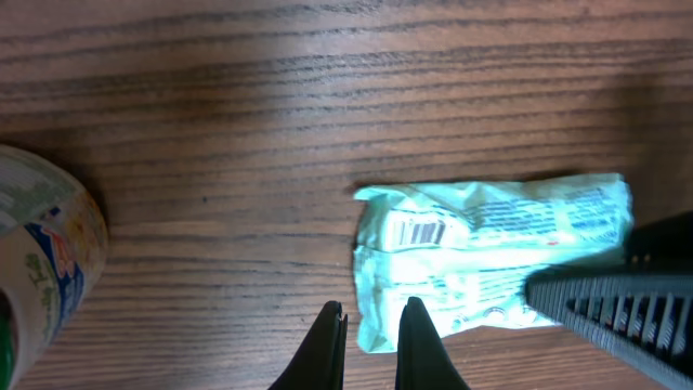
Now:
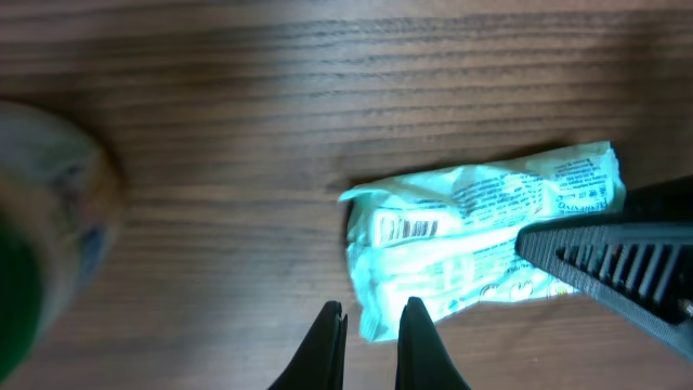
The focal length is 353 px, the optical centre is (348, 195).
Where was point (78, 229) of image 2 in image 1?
[52, 275]
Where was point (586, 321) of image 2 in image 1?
[585, 348]
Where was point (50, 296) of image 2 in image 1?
[15, 352]
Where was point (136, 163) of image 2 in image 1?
[120, 199]
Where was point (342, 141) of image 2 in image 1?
[330, 173]
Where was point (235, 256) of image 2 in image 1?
[222, 291]
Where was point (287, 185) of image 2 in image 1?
[275, 219]
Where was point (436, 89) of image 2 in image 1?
[424, 120]
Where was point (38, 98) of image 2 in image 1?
[19, 136]
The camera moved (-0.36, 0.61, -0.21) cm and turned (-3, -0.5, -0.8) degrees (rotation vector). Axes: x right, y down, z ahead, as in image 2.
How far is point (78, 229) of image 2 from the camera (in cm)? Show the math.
Match in image 1: (52, 275)
Lens distortion: small
With the camera's turn undone = (52, 275) rotated by (3, 0.5, 0.8) degrees = (59, 251)
Shift in y = 251 - 229 = 22 px
Pixels from centre = 251 - 195 = 56 px
Depth = (focal length * move down - pixels from centre * move ahead) / shift = (353 * 0.61 - 56 * (-0.21)) / 22 = (215.33 - (-11.76)) / 22 = 227.09 / 22 = 10.3 cm
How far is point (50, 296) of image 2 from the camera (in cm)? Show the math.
Match in image 1: (15, 352)
Lens distortion: small
With the camera's turn undone = (15, 352) rotated by (3, 0.5, 0.8) degrees = (26, 325)
Shift in y = 325 - 296 = 29 px
Pixels from centre = 325 - 195 = 130 px
Depth = (focal length * move down - pixels from centre * move ahead) / shift = (353 * 0.61 - 130 * (-0.21)) / 29 = (215.33 - (-27.3)) / 29 = 242.63 / 29 = 8.4 cm
